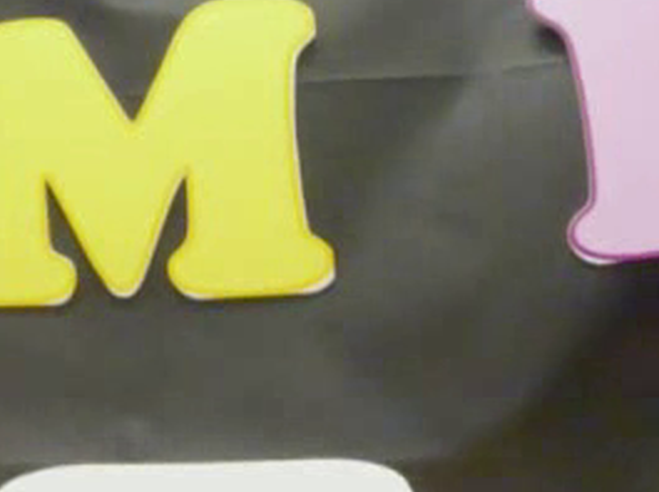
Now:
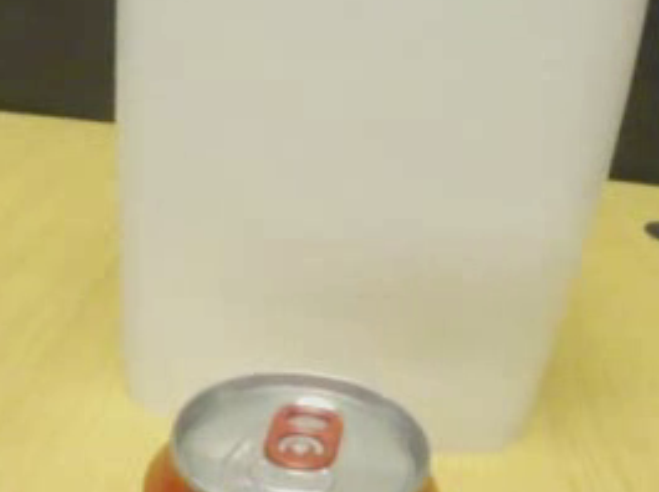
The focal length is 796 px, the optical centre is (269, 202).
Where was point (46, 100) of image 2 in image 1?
out of view
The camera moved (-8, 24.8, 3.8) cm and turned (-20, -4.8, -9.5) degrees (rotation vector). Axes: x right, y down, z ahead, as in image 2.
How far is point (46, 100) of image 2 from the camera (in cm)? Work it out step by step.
In image 1: out of view, so can't triangulate
Depth by eye ~ 79.2 cm
